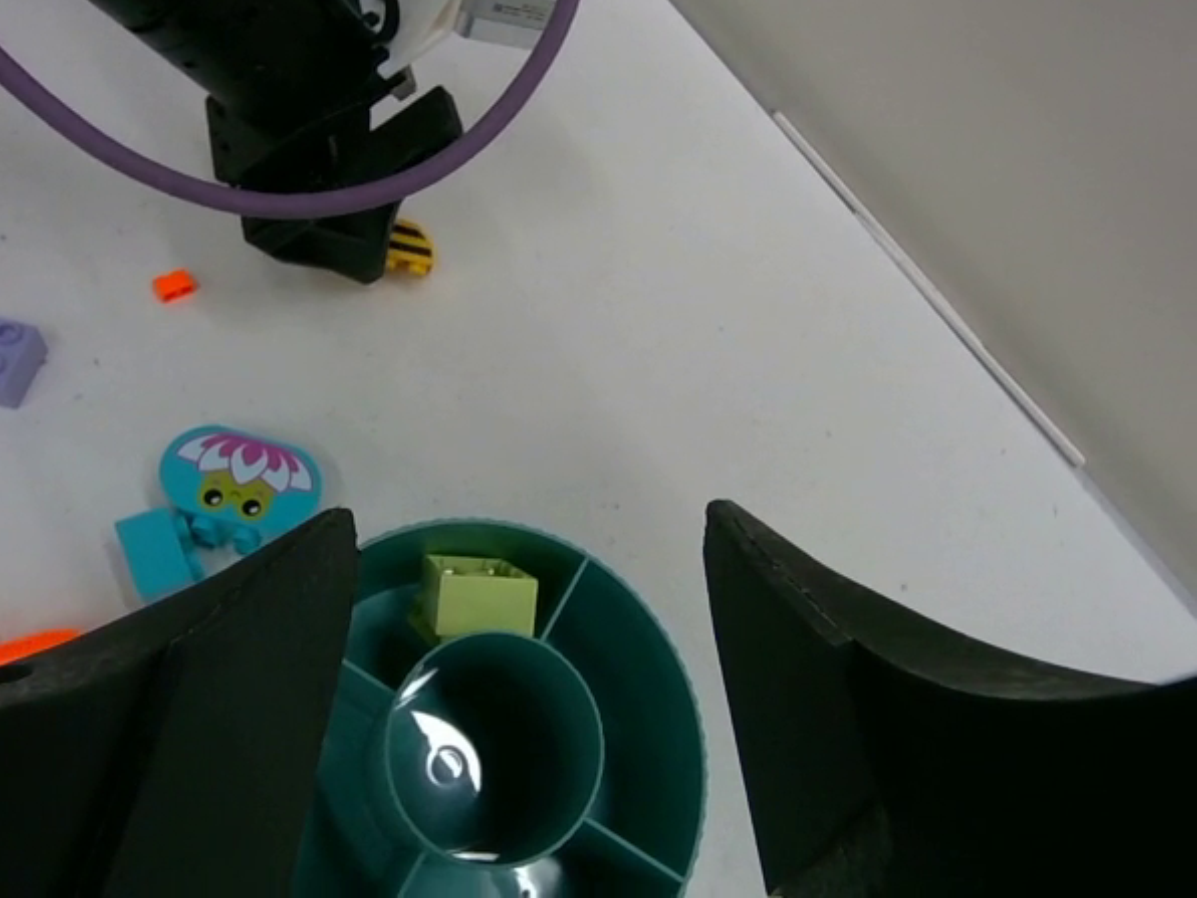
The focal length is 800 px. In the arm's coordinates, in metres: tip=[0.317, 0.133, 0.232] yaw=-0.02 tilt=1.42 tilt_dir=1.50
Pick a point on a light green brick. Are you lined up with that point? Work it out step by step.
Light green brick: at (476, 593)
Spot straight below the gripper: (442, 647)
Gap right in the picture ≈ 0.013 m
Gap up in the picture ≈ 0.022 m
Picture right, in the arm's axes = (cos(yaw), sin(yaw)) = (cos(-0.02), sin(-0.02)) = (1.000, -0.020)
Picture up, in the arm's axes = (-sin(yaw), cos(yaw)) = (0.020, 1.000)
Move = gap right × picture right + gap up × picture up = 0.013 × (1.000, -0.020) + 0.022 × (0.020, 1.000) = (0.013, 0.022) m
New position = tip + move = (0.317, 0.133) + (0.013, 0.022) = (0.330, 0.155) m
Distance to move = √(0.013² + 0.022²) = 0.026 m
Lined up (within 0.02 m)? 0.026 ≥ 0.02, so no
